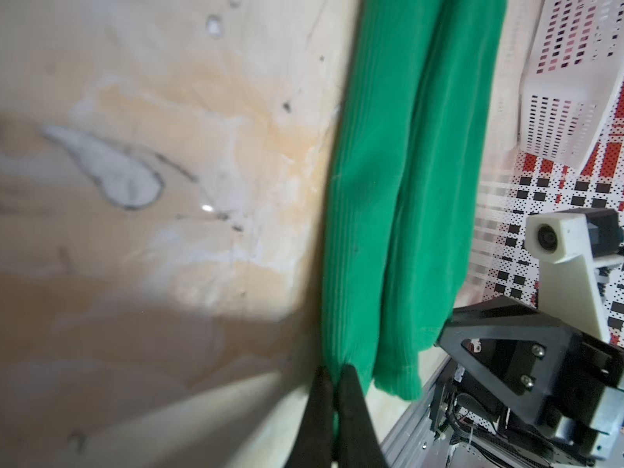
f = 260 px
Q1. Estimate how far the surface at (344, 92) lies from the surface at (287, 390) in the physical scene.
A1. about 9.8 cm

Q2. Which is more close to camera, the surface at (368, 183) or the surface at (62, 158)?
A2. the surface at (62, 158)

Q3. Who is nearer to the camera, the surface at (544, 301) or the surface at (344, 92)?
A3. the surface at (344, 92)

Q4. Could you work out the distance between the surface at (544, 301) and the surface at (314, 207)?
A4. about 22.6 cm

